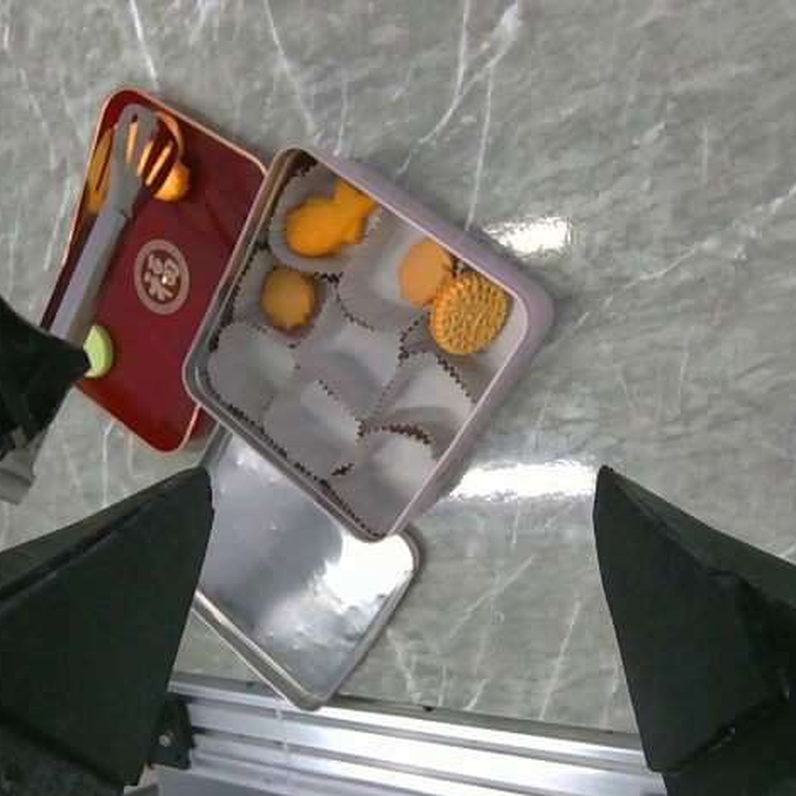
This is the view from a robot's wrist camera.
> Which way should the red tray located at x=173, y=253 slide to reach the farther side edge of the photo, right or left?
right
> Which side edge, right or left, could the red tray located at x=173, y=253 reach with the shorter sideways trip?
left
